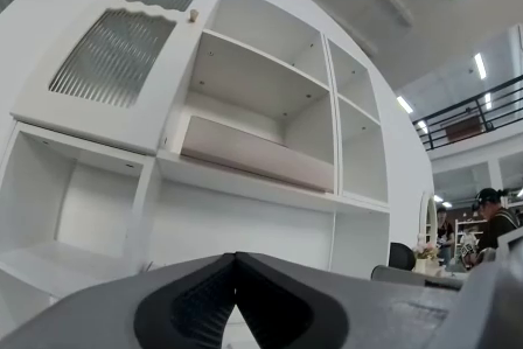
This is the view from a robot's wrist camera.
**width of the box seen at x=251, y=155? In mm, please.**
65

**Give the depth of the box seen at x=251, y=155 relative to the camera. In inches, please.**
11.7

